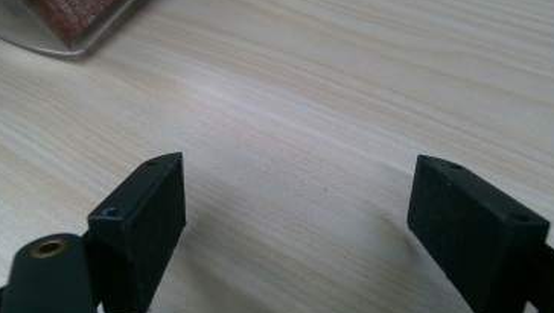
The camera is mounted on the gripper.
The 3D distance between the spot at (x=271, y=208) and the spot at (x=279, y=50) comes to 2.9 inches.
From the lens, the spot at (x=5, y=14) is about 4.7 inches away.
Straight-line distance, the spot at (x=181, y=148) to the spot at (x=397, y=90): 3.5 inches.
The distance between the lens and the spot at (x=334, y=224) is 4.3 inches.
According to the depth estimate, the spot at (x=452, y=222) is 3.0 inches from the camera.
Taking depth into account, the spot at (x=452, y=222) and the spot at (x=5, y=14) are 6.5 inches apart.
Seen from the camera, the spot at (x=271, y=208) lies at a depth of 4.3 inches.
